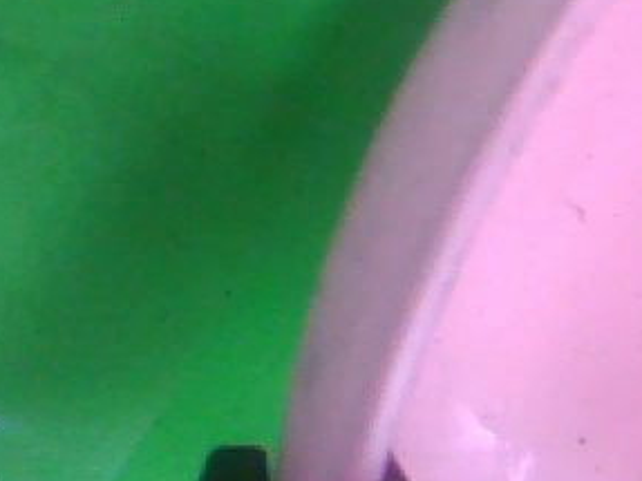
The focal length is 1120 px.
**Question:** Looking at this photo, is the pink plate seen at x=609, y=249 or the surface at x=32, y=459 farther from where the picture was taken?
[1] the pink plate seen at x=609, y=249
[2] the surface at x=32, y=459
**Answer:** [2]

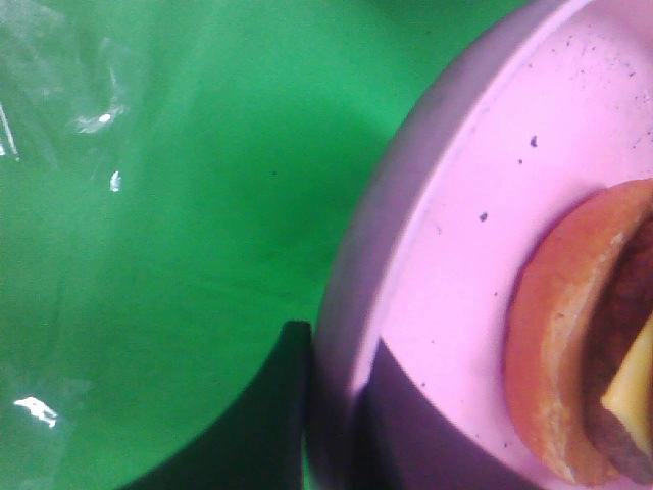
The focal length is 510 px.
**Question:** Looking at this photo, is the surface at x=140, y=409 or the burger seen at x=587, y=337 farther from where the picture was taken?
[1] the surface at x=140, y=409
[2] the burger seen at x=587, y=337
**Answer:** [1]

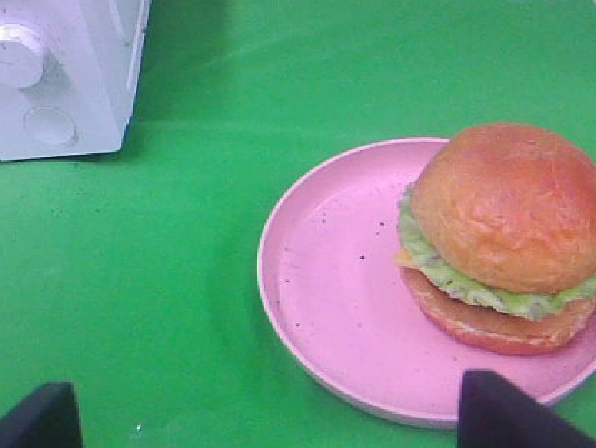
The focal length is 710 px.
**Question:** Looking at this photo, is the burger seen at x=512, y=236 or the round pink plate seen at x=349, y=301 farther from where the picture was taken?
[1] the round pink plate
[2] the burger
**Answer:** [1]

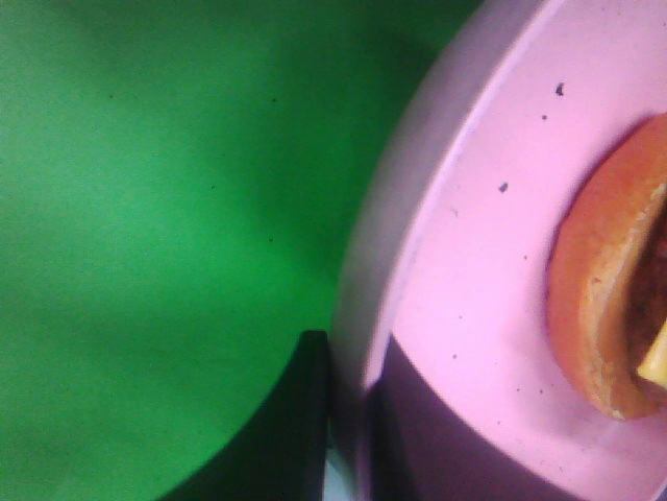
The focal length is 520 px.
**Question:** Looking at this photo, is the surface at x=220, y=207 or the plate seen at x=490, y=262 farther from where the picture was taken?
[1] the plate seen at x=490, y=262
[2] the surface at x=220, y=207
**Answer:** [2]

